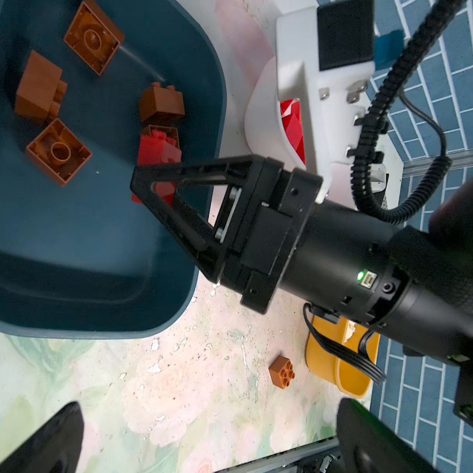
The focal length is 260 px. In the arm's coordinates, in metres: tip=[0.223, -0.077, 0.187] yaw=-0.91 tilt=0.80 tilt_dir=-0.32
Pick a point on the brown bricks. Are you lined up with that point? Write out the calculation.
Brown bricks: pixel (58, 151)
Spot straight below the gripper: (95, 331)
Error right in the picture ≈ -0.011 m
Error up in the picture ≈ 0.121 m
Picture right, in the arm's axes = (cos(yaw), sin(yaw)) = (cos(-0.91), sin(-0.91)) = (0.614, -0.790)
Picture up, in the arm's axes = (-sin(yaw), cos(yaw)) = (0.790, 0.614)
Move = error right × picture right + error up × picture up = -0.011 × (0.614, -0.790) + 0.121 × (0.790, 0.614) = (0.089, 0.083) m
Target = tip + move = (0.223, -0.077) + (0.089, 0.083) = (0.312, 0.006) m
Distance to move = √(0.089² + 0.083²) = 0.122 m
Lined up (within 0.02 m)? 0.122 ≥ 0.02, so no
